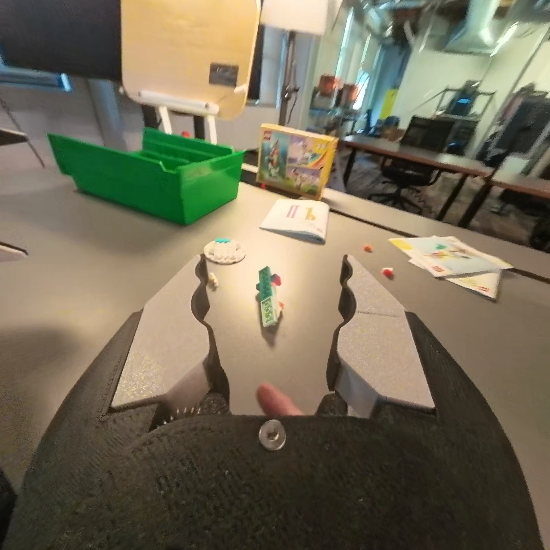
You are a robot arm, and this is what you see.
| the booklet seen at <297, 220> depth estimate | 18.2 inches |
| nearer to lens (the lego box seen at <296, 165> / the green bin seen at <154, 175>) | The green bin |
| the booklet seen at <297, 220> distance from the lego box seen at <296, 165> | 8.3 inches |
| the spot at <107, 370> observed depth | 2.7 inches |
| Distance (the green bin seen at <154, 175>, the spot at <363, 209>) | 18.7 inches |
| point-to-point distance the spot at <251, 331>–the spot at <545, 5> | 241.1 inches |
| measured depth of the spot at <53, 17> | 38.2 inches |
